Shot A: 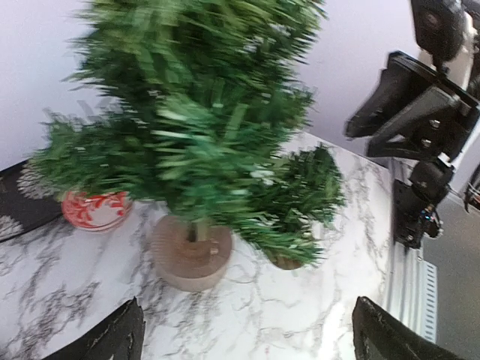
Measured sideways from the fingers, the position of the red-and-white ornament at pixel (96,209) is 24.0 centimeters left.
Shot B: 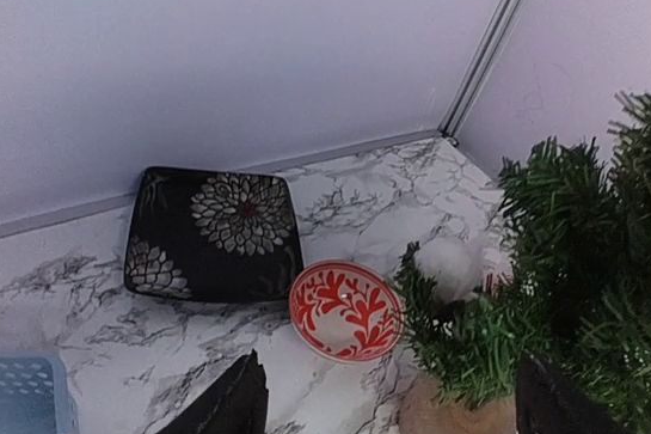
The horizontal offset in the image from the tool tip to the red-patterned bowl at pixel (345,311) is 4.5 centimeters left.
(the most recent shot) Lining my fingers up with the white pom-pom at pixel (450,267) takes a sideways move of 3.9 centimeters right.
